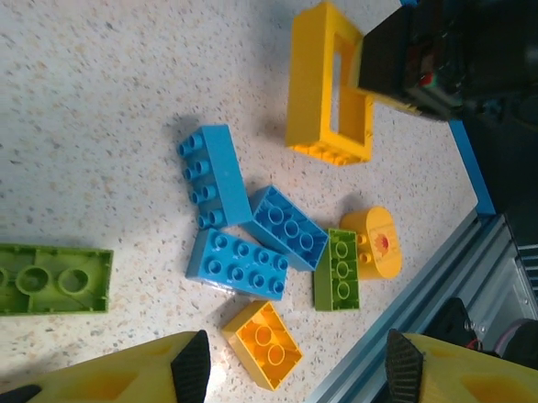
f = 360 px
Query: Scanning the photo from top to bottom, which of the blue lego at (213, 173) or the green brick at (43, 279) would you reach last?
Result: the green brick
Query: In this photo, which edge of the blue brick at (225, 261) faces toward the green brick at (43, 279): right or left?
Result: left
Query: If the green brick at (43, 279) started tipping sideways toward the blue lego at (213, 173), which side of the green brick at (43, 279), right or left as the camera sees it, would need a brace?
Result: right
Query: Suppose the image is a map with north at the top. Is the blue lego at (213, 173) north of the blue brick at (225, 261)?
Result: yes
